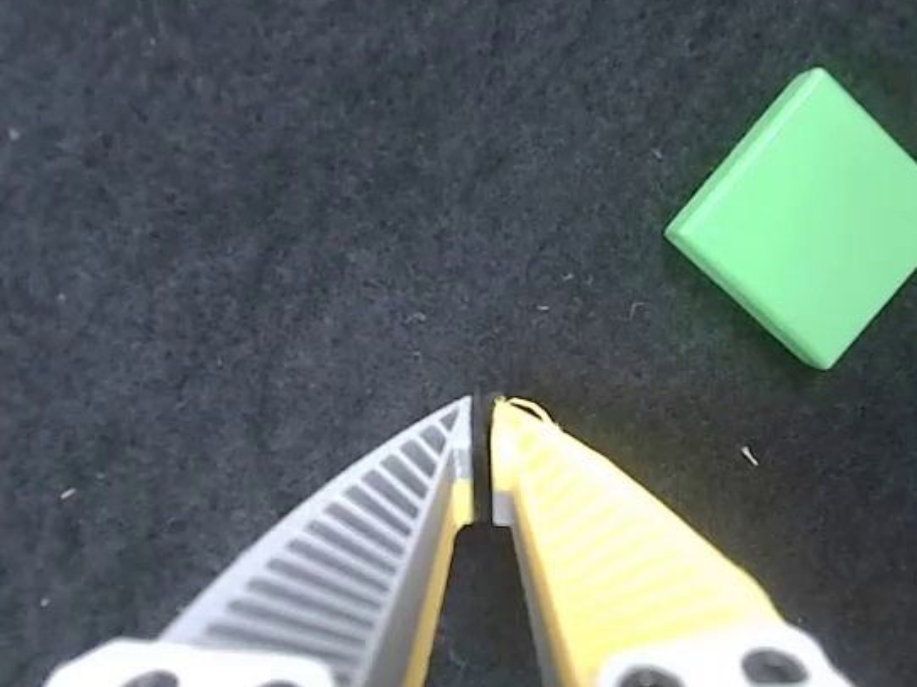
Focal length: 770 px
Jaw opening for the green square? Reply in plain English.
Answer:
Edge to edge, the green square spans 3.5 cm.
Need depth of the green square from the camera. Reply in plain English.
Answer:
Seen from the camera, the green square lies at a depth of 12.4 cm.
